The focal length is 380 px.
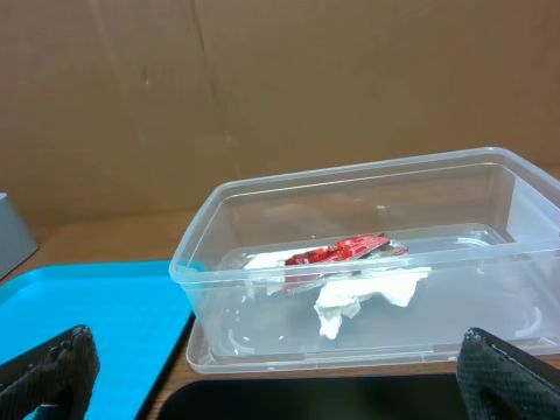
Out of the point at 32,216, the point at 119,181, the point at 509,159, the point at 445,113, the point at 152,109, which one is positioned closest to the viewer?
the point at 509,159

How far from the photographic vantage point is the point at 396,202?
1.427ft

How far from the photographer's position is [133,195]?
673 mm

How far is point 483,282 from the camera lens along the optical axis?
26.5 centimetres

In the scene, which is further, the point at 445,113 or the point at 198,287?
the point at 445,113

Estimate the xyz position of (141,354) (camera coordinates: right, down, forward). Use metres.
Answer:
(-0.134, 0.139, 0.363)

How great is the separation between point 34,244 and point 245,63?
1.500 ft

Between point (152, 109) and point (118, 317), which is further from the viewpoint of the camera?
point (152, 109)

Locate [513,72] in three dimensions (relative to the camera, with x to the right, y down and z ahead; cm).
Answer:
(32.3, -18.9, 52.2)

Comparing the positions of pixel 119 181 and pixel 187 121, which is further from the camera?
pixel 119 181

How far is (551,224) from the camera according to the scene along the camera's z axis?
31.1 centimetres

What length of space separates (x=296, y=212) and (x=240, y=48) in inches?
10.30

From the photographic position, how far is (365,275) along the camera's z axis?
263 mm

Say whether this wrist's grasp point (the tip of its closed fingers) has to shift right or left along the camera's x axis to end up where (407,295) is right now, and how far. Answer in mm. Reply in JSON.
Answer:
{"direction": "right", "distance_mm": 94}

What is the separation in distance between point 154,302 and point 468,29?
1.738 feet

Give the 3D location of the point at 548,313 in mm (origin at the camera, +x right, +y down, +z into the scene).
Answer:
(198, 76, 280)

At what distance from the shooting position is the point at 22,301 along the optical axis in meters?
0.484

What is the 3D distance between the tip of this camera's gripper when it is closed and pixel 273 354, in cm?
24.9

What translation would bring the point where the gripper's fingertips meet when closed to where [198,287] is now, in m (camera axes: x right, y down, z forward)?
(-0.060, 0.024, 0.192)

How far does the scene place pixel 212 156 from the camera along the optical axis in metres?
0.622

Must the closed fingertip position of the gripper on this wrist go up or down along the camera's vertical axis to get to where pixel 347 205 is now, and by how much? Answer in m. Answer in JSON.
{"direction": "up", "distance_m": 0.039}

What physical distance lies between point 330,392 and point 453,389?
0.079 meters

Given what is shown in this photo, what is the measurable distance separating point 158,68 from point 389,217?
39.9cm

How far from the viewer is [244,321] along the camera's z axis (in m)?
0.305

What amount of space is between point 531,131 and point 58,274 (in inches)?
27.92

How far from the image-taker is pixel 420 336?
300mm

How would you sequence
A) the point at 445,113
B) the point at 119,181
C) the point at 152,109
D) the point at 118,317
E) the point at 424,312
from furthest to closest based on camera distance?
1. the point at 119,181
2. the point at 152,109
3. the point at 445,113
4. the point at 118,317
5. the point at 424,312
